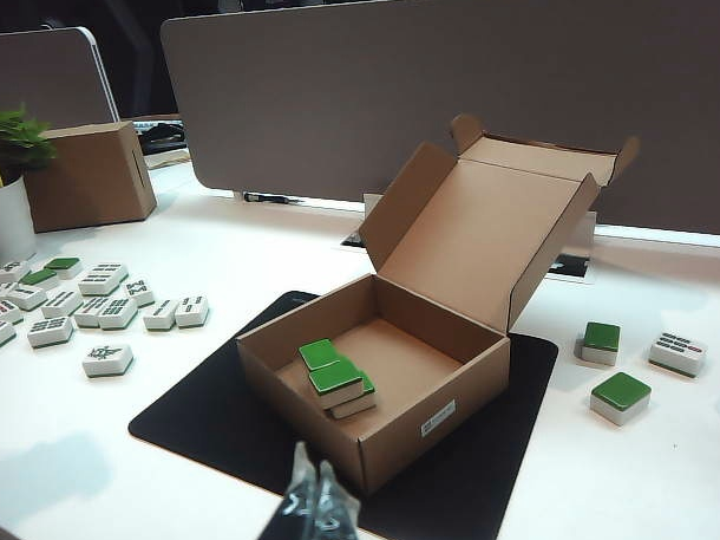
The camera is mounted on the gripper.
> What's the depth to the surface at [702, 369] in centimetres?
About 53.1 centimeters from the camera.
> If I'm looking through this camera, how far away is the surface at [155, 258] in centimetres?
89.9 centimeters or so.
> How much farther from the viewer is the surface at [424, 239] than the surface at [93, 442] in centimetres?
The surface at [424, 239] is farther by 10.9 centimeters.
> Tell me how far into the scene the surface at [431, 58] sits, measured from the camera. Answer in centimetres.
It's roughly 79.7 centimeters from the lens.
